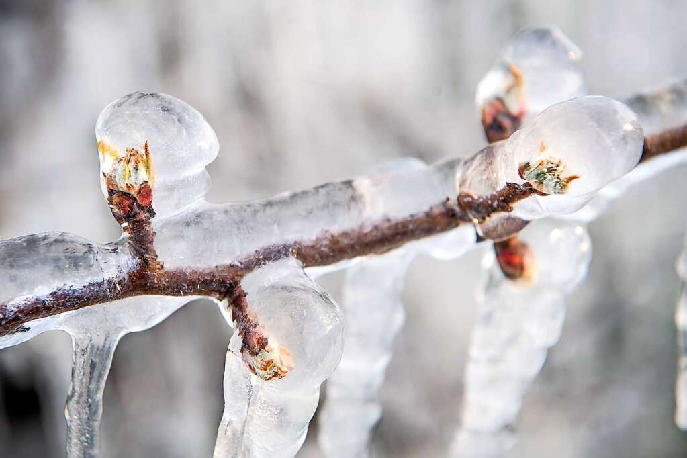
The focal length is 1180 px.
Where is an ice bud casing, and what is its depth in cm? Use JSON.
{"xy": [571, 153], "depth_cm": 15.2}
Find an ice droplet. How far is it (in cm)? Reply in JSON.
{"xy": [164, 144], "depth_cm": 15.1}
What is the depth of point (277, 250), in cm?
16.2
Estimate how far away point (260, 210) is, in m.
0.16
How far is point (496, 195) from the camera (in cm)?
16.7
